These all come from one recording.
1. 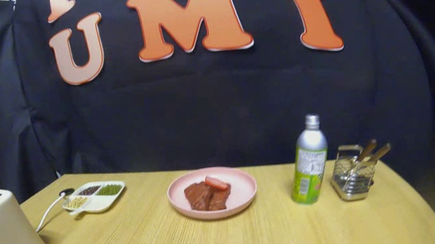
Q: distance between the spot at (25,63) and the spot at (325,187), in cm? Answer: 135.9 cm.
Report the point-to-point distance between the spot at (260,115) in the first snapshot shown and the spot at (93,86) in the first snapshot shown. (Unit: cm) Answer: 61.9 cm.
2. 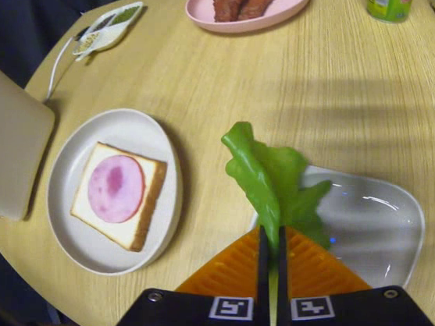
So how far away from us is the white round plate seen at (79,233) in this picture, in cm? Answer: 26.8 cm.
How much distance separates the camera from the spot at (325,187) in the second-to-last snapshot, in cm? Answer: 42.8 cm.
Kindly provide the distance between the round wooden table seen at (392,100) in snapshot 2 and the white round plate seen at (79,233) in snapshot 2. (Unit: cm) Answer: 38.3 cm.
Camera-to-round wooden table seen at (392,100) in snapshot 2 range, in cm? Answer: 19.7 cm.
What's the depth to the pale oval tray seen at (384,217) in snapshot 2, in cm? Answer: 16.3 cm.
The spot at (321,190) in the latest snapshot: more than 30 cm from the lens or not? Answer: No.
